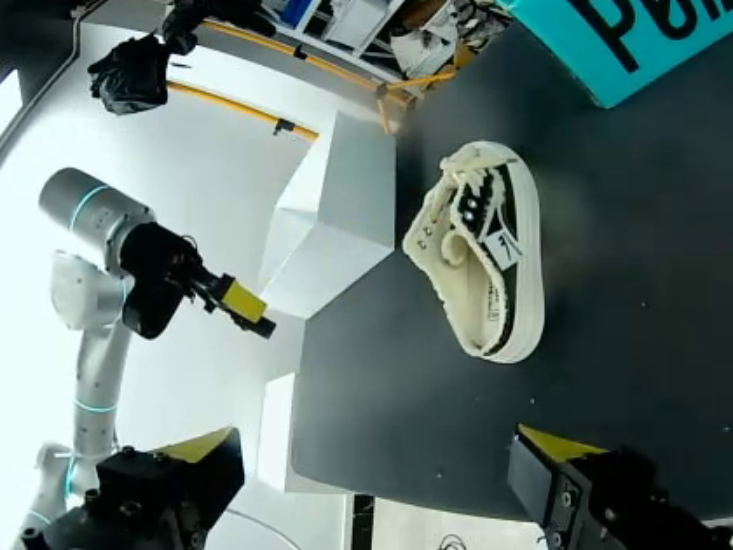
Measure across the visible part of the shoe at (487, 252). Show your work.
Real size: about 12.9 cm
Edge pixels: (409, 256), (540, 250)
Size in the image = sqrt((540 - 409)^2 + (256 - 250)^2) = 131 px
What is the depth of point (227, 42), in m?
1.745
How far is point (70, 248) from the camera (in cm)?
33.6
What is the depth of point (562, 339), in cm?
29.3
